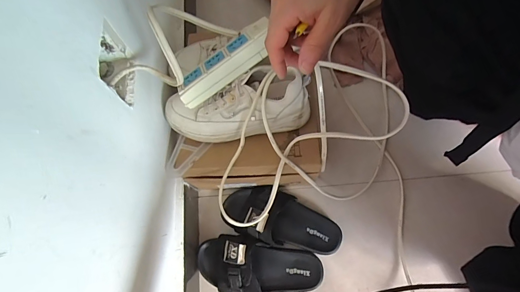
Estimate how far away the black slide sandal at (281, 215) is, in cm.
60.1
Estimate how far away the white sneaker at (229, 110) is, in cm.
51.4
